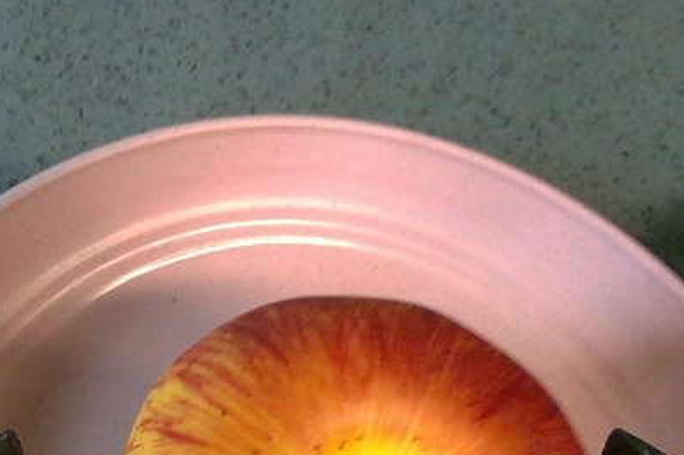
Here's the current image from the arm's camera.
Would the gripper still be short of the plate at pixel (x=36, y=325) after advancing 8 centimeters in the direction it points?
no

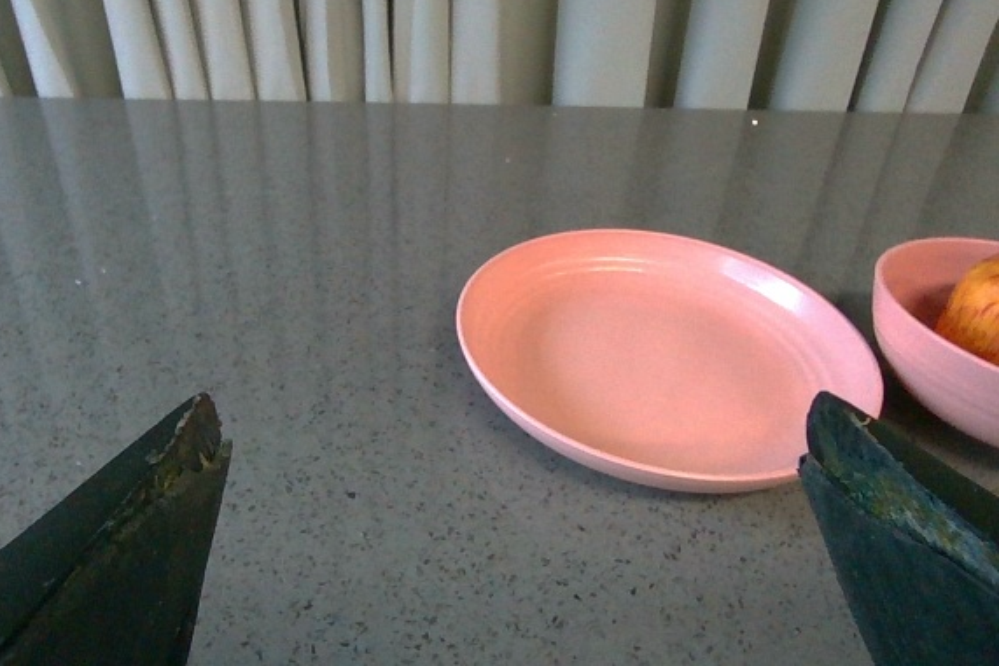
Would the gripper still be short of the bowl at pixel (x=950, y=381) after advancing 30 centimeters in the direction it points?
no

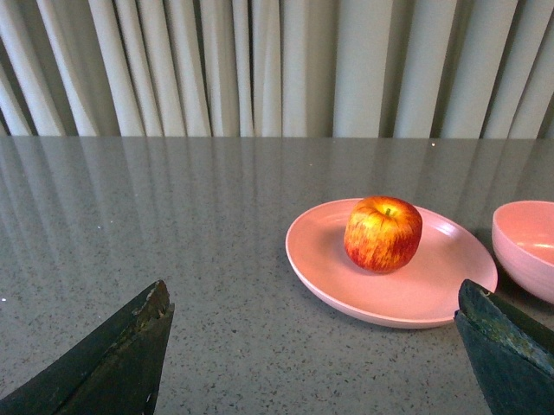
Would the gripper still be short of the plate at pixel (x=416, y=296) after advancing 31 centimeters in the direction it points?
no

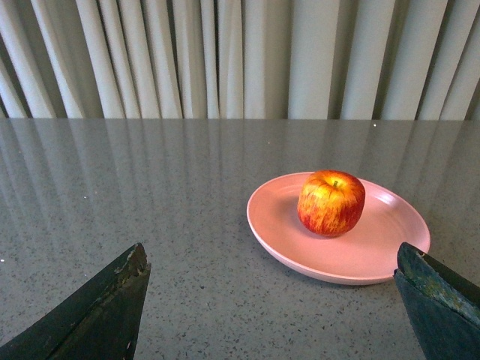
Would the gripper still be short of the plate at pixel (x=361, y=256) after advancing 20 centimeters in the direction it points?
no

